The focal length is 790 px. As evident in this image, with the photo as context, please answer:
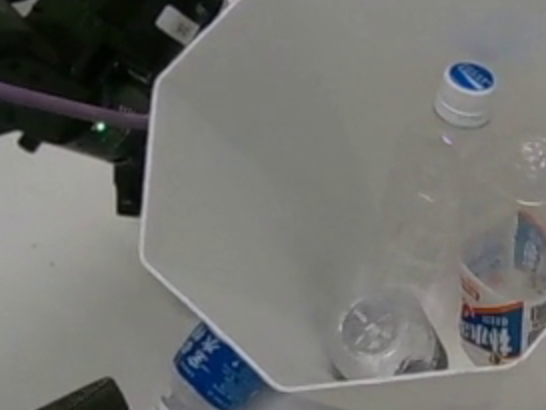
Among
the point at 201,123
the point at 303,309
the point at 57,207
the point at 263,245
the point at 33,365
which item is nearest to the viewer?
the point at 201,123

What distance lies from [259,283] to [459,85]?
149 millimetres

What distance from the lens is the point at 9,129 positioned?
0.42 m

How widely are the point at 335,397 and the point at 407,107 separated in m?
0.20

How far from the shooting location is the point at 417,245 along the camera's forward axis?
18.88 inches

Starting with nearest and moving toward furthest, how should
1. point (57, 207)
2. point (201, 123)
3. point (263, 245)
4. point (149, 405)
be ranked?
point (201, 123) → point (263, 245) → point (149, 405) → point (57, 207)

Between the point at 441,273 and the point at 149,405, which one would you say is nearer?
the point at 441,273

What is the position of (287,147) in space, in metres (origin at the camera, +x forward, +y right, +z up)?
(0.429, 0.008, 0.030)

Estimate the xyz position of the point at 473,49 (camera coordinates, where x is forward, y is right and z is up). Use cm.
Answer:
(40.0, 10.2, 7.9)

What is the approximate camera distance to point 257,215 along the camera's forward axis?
41.7cm

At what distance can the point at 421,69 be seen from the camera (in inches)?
16.60

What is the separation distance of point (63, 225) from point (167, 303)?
0.14m

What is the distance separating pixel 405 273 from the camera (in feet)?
1.66

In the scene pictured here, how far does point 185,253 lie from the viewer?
1.149 ft

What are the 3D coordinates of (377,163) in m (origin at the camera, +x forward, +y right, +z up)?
(0.462, 0.061, 0.024)

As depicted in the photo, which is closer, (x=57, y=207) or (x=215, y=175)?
(x=215, y=175)

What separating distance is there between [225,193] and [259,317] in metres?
0.06

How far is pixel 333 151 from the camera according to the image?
1.463ft

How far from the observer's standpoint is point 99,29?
0.43 meters

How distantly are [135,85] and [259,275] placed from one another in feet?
0.45

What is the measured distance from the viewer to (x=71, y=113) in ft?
1.36

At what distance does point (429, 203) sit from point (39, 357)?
39.1 cm

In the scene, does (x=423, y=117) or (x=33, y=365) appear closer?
(x=423, y=117)
